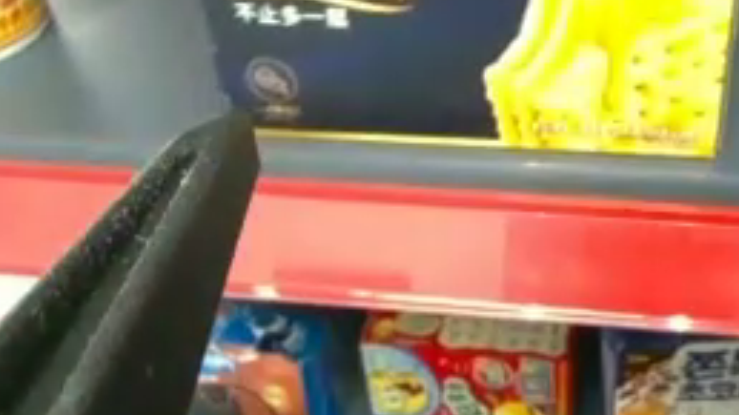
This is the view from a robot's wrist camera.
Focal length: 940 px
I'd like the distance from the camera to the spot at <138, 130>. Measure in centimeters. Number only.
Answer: 36.0
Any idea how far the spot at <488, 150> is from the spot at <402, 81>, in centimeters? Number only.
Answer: 3.8
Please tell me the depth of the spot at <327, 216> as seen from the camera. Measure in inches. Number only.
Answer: 13.0
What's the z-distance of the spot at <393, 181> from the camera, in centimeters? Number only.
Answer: 32.6
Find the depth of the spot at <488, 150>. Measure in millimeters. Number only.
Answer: 327
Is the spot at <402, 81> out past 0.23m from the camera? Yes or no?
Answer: Yes
